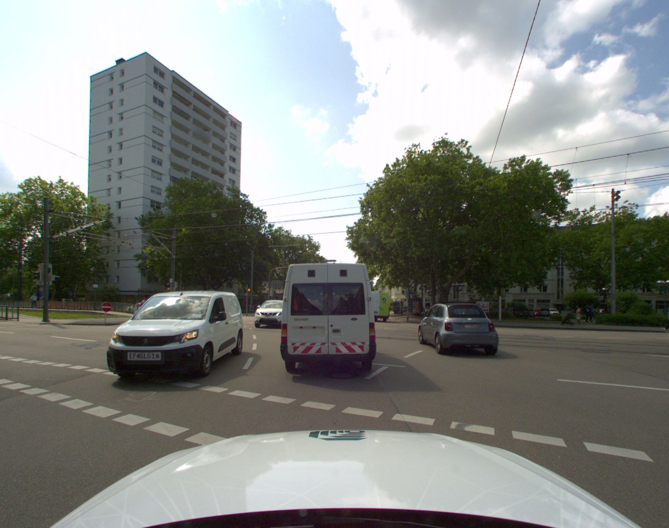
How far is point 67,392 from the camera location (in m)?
5.48

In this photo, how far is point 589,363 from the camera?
27.2ft

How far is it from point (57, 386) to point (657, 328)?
114 feet

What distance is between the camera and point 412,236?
105 feet

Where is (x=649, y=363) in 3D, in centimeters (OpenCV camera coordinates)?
(767, 242, 820)

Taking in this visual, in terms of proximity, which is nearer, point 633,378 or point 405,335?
point 633,378

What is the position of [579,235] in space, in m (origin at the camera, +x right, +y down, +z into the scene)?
(38.47, -4.26, 55.00)

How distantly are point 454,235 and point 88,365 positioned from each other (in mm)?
30487

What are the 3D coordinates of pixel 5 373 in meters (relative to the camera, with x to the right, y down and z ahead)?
(-6.98, 2.31, 7.02)

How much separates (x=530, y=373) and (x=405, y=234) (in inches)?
1065

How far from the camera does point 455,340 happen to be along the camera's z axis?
9161 millimetres

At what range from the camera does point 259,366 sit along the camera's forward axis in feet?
25.9

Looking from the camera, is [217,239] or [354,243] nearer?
[354,243]

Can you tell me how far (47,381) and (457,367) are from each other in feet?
27.8

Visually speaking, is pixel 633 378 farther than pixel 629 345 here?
No

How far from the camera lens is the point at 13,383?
20.4ft

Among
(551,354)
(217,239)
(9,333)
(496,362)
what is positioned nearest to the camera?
(496,362)

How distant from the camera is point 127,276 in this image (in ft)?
204

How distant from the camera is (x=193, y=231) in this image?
48786 mm

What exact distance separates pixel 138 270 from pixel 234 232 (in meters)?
22.9

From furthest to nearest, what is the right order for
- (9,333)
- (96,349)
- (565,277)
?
(565,277), (9,333), (96,349)

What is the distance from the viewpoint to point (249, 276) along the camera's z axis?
5295 cm

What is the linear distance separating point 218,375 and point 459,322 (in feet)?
21.2
